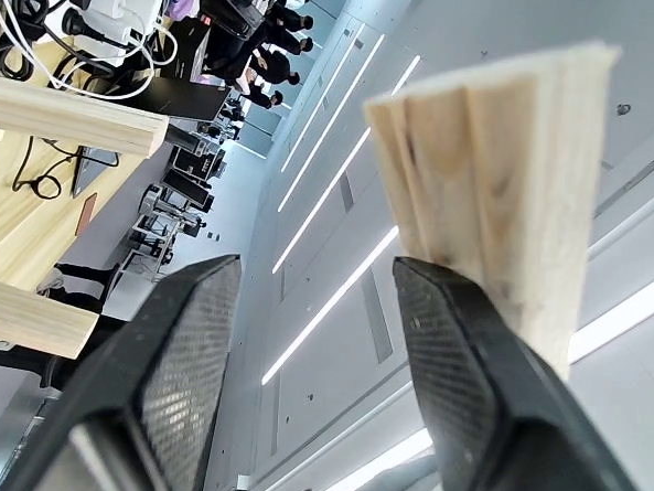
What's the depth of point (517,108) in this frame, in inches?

about 2.8in

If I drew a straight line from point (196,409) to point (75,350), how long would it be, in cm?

about 21.0cm

